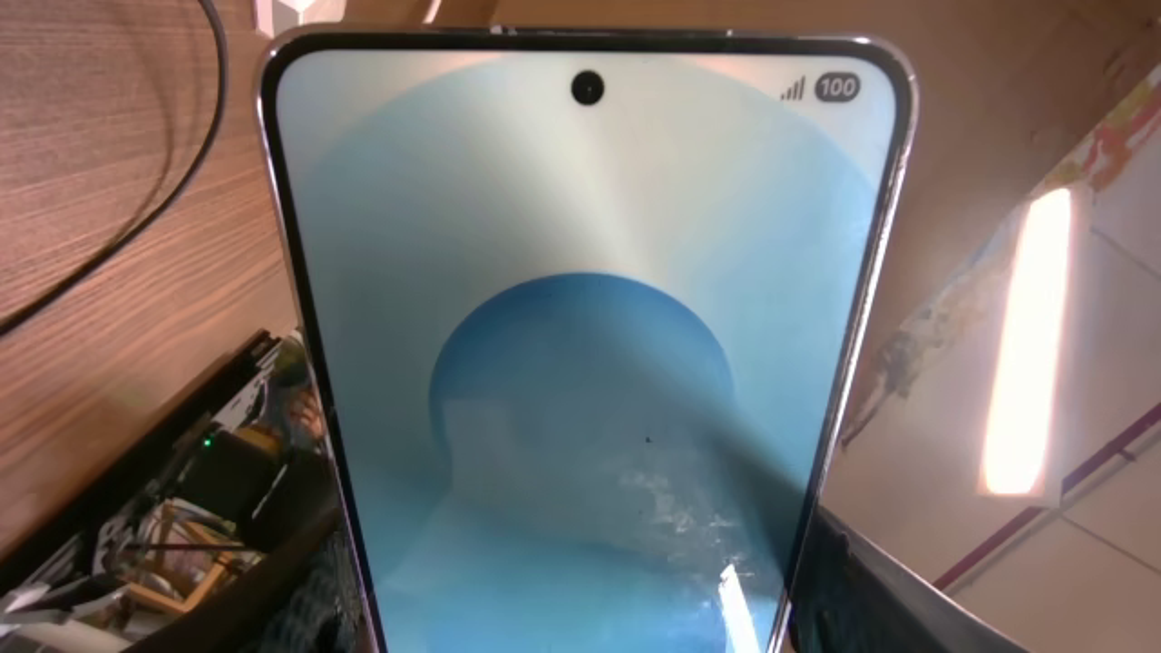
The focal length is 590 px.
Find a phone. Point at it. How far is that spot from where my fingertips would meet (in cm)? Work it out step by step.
Where the fingertips would meet: at (575, 536), depth ≈ 9.5 cm
Phone: at (586, 205), depth ≈ 6.6 cm
Ahead = object depth - fingertip depth = 6.6 - 9.5 = -2.9 cm
Right of the fingertips ≈ 0.2 cm
Down from the fingertips ≈ -4.7 cm
Total distance = √(ahead² + right² + down²) = √((-2.9)² + 0.2² + (-4.7)²) = 5.5 cm
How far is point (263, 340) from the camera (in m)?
0.59
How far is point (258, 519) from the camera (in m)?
0.46
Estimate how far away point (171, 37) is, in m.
0.25
